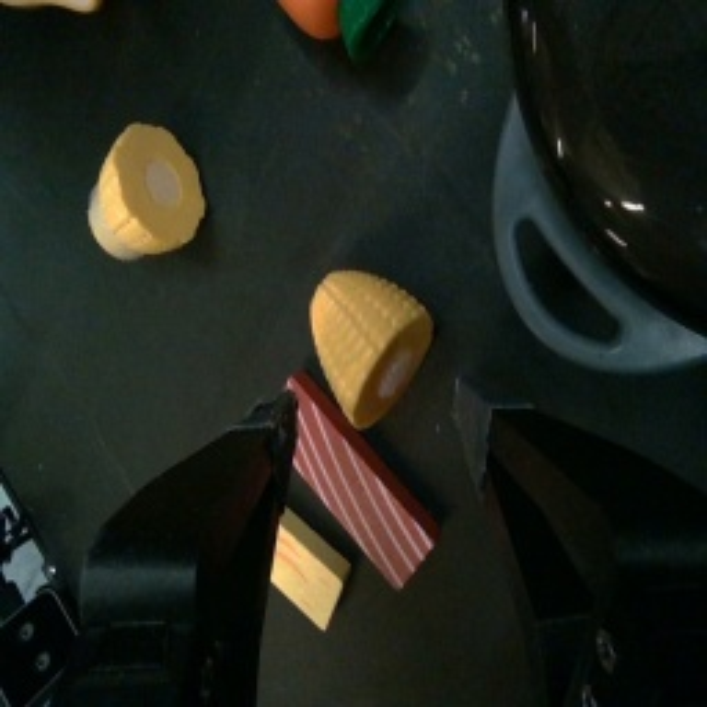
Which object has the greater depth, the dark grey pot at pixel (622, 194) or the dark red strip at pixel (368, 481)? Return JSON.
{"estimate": "dark red strip"}

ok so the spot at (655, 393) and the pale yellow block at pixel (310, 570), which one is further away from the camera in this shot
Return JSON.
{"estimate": "pale yellow block at pixel (310, 570)"}

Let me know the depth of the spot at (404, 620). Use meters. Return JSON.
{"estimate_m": 0.187}

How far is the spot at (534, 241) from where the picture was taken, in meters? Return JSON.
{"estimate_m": 0.143}

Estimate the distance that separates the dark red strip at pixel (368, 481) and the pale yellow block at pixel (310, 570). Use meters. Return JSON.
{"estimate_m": 0.048}

